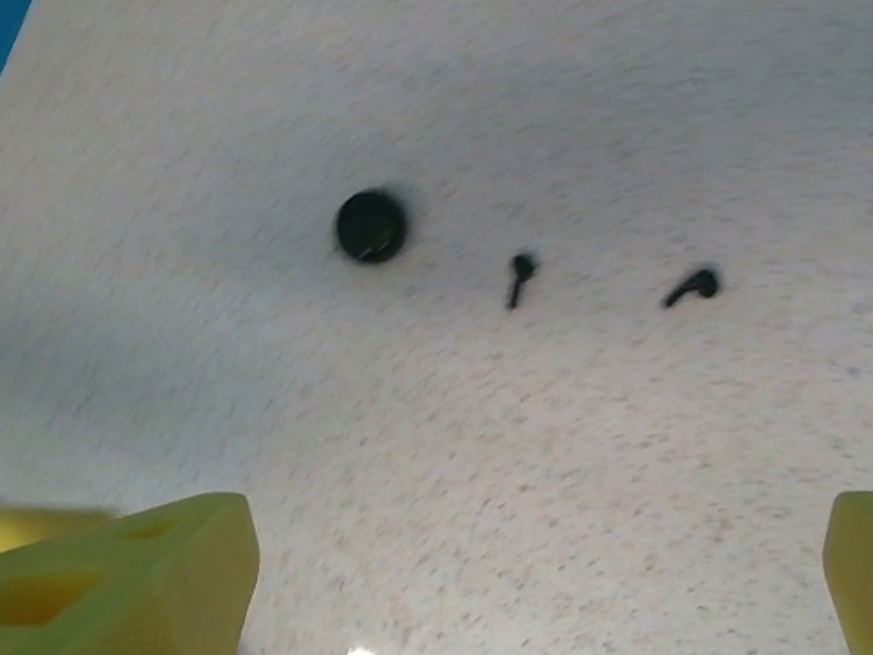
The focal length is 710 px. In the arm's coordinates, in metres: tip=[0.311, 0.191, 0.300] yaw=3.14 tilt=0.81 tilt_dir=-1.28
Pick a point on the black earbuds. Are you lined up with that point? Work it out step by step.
Black earbuds: at (688, 288)
Spot straight below the gripper: (701, 497)
Gap right in the picture ≈ 0.003 m
Gap up in the picture ≈ 0.106 m
Picture right, in the arm's axes = (cos(yaw), sin(yaw)) = (cos(3.14), sin(3.14)) = (-1.000, 0.002)
Picture up, in the arm's axes = (-sin(yaw), cos(yaw)) = (-0.002, -1.000)
Move = gap right × picture right + gap up × picture up = 0.003 × (-1.000, 0.002) + 0.106 × (-0.002, -1.000) = (-0.003, -0.106) m
New position = tip + move = (0.311, 0.191) + (-0.003, -0.106) = (0.308, 0.085) m
Distance to move = √((-0.003)² + (-0.106)²) = 0.106 m
Lined up (within 0.02 m)? 0.106 ≥ 0.02, so no
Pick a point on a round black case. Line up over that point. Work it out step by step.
Round black case: at (368, 225)
Spot straight below the gripper: (701, 497)
Gap right in the picture ≈ -0.187 m
Gap up in the picture ≈ 0.162 m
Picture right, in the arm's axes = (cos(yaw), sin(yaw)) = (cos(3.14), sin(3.14)) = (-1.000, 0.002)
Picture up, in the arm's axes = (-sin(yaw), cos(yaw)) = (-0.002, -1.000)
Move = gap right × picture right + gap up × picture up = -0.187 × (-1.000, 0.002) + 0.162 × (-0.002, -1.000) = (0.187, -0.162) m
New position = tip + move = (0.311, 0.191) + (0.187, -0.162) = (0.498, 0.029) m
Distance to move = √(0.187² + (-0.162)²) = 0.247 m
Already lined up (within 0.02 m)? 0.247 ≥ 0.02, so no
